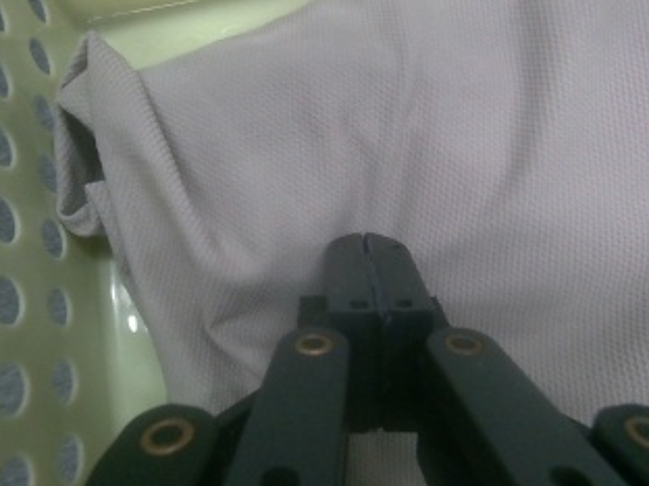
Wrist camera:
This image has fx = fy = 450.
Between the spot at <290, 401> and the spot at <242, 129>, the nearer to the camera turns out to be the spot at <290, 401>.
The estimated depth of the spot at <408, 25> from the camera is 120 millimeters.
The depth of the spot at <446, 237> is 109 millimeters.
The spot at <234, 293> has a depth from the camera of 101 millimeters.
